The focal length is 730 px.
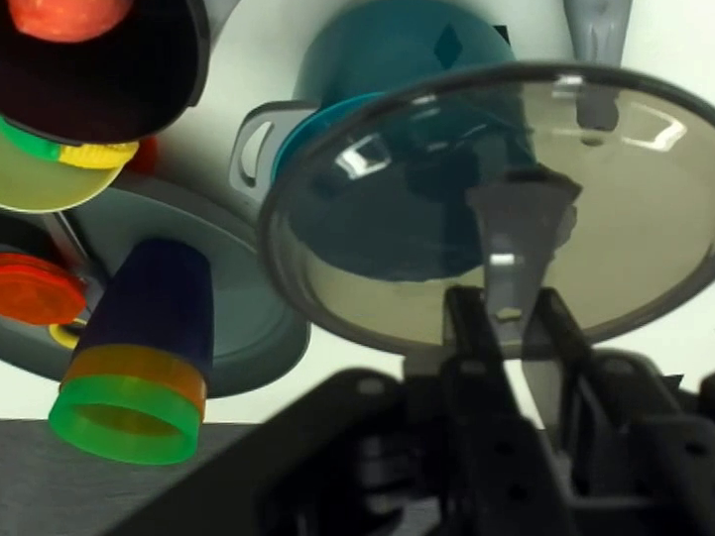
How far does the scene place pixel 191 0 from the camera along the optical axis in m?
0.229

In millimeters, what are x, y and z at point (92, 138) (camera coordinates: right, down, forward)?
(-104, -51, 286)

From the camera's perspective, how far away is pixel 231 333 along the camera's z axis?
0.505m

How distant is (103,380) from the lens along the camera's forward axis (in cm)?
36.6

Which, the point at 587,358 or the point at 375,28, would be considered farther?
the point at 375,28

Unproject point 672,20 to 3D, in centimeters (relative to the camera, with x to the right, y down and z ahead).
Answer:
(14.1, -11.1, 32.1)

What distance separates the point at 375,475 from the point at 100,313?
0.312 meters

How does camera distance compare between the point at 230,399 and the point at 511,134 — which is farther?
the point at 230,399

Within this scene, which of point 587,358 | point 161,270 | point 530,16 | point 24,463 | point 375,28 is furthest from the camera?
point 24,463

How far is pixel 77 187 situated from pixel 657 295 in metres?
0.244

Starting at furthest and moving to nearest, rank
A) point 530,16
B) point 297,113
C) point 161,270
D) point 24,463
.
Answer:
point 24,463 → point 161,270 → point 530,16 → point 297,113

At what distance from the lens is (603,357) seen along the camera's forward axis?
131mm

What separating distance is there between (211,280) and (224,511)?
0.378 m

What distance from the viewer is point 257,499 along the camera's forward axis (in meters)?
0.095

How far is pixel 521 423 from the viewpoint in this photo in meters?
0.105

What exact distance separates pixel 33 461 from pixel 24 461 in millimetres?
13

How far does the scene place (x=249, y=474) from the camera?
0.329ft

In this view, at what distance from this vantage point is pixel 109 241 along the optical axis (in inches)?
17.35

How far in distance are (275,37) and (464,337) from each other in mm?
239

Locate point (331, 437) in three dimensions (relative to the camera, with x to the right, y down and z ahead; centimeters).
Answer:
(-0.4, 2.5, 10.8)

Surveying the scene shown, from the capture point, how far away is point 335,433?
0.109 m

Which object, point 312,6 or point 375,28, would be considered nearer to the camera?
point 375,28

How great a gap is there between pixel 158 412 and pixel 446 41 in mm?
227
